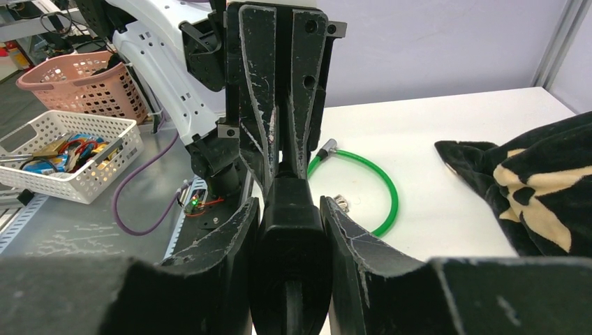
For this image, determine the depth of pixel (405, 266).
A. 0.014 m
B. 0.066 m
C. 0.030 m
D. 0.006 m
B
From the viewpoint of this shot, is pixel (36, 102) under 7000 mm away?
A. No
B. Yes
B
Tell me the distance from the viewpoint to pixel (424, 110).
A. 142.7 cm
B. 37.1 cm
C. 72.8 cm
C
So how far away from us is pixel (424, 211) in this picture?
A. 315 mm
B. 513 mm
B
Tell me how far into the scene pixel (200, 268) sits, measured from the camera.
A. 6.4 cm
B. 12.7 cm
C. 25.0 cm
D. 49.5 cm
A
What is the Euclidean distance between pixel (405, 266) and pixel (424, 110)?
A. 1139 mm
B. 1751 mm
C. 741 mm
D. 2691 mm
C
